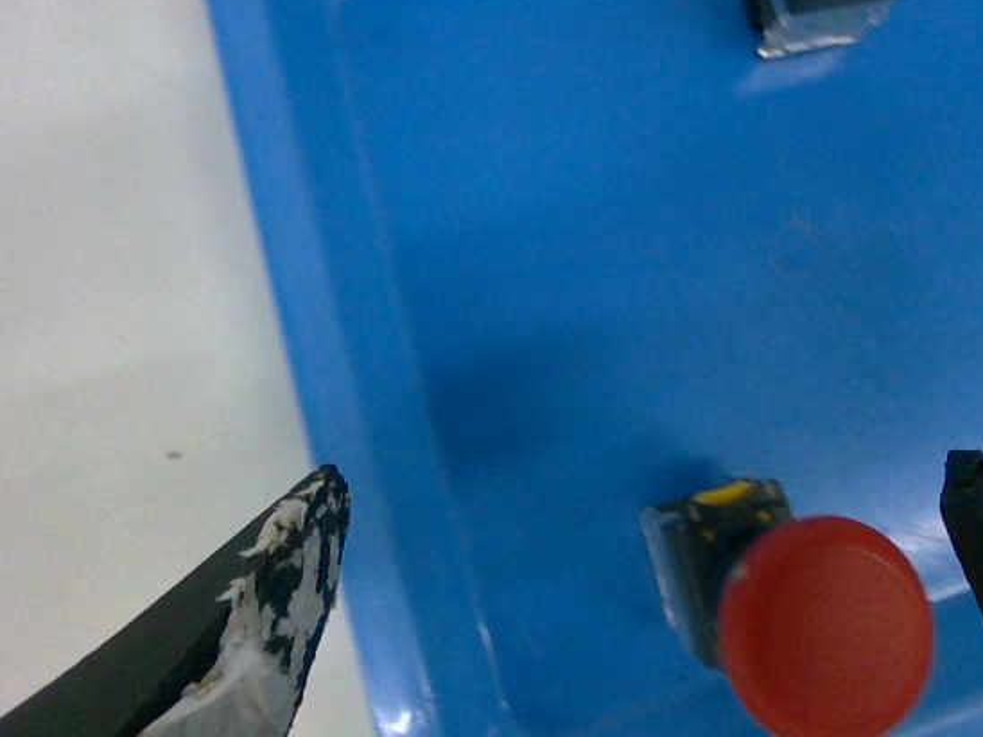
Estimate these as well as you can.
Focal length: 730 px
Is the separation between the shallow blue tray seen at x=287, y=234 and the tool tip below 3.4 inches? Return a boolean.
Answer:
false
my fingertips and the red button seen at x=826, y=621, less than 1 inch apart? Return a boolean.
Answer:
false
